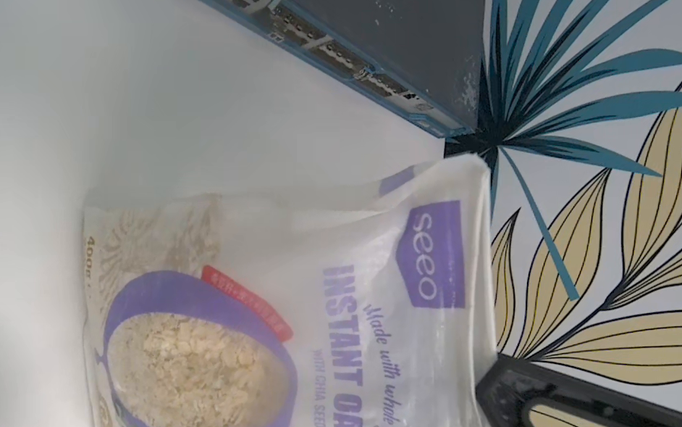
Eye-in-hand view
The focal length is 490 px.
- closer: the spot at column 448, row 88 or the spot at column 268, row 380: The spot at column 268, row 380.
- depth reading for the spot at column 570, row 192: 63.8 centimetres.
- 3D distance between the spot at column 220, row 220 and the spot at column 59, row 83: 14.6 centimetres.
